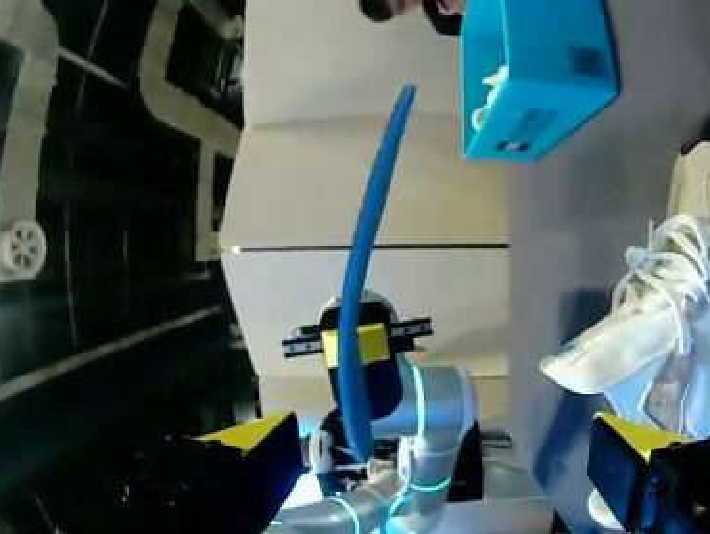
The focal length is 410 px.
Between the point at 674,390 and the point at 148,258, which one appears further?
the point at 148,258

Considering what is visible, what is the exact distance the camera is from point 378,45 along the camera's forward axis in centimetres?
174.6

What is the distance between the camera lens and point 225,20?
5.010m

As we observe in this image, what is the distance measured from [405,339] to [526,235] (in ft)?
1.799

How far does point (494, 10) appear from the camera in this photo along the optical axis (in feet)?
2.058

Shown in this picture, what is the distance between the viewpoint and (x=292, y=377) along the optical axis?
219.4 centimetres

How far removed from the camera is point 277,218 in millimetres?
1818

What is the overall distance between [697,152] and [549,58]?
25.1 cm

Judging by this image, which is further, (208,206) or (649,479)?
(208,206)

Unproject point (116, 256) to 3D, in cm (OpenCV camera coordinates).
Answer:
(-303.2, -13.8, 443.1)

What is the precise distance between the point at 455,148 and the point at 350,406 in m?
1.730

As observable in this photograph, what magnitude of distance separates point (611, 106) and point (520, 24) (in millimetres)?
152

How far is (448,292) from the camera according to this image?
70.43 inches

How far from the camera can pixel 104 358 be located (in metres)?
4.233

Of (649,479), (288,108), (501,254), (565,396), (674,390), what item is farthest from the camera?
(288,108)

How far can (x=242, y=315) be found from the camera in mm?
2002

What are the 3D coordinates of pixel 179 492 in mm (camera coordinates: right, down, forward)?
(-37, 42, 65)

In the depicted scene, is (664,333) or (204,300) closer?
(664,333)

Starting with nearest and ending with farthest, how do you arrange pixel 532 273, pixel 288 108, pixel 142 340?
pixel 532 273 → pixel 288 108 → pixel 142 340

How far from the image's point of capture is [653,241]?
21.4cm

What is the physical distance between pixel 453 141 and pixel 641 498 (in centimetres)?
189.7

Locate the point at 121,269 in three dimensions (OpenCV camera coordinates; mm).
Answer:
(-2994, 23, 4519)

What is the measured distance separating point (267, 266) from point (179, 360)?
4524 mm
